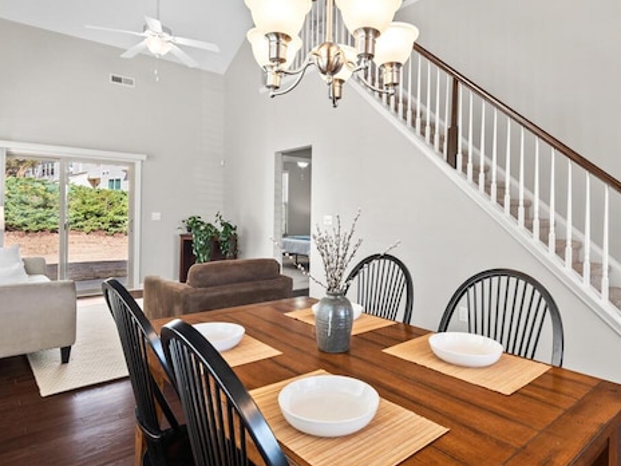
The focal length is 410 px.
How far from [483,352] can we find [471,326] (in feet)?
2.74

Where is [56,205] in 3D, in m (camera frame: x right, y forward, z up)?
(-3.53, 6.01, 0.39)

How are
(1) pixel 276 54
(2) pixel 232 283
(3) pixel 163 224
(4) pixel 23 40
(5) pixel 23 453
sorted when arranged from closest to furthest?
(1) pixel 276 54, (5) pixel 23 453, (2) pixel 232 283, (4) pixel 23 40, (3) pixel 163 224

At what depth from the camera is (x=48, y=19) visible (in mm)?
5528

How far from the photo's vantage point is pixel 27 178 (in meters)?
5.81

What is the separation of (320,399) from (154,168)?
624cm

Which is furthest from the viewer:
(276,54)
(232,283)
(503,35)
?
(503,35)

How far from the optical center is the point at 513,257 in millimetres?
3029

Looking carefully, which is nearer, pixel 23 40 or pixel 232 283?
pixel 232 283

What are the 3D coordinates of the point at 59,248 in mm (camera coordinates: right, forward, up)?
(-3501, 6048, -206)

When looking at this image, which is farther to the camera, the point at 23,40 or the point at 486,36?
the point at 23,40

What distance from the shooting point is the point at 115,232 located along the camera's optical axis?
649cm

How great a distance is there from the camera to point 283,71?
2.03m

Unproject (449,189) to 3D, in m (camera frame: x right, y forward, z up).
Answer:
(1.21, 3.48, 0.38)

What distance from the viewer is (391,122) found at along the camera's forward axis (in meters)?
3.98

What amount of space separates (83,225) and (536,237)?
19.5ft

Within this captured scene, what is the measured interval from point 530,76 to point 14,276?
205 inches

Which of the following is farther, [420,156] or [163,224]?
[163,224]

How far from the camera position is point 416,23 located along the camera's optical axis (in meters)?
5.03

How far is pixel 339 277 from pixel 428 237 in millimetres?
2352

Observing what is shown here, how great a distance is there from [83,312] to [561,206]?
17.3 ft

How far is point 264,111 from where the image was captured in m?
6.14

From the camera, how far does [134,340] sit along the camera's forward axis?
4.27 ft
